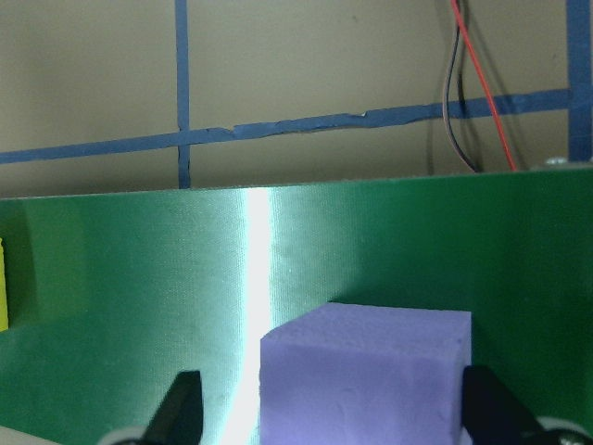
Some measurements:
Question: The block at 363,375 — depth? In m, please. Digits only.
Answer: 0.125

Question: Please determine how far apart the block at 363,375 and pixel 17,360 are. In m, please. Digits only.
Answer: 0.249

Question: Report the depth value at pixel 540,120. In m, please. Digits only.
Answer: 0.213

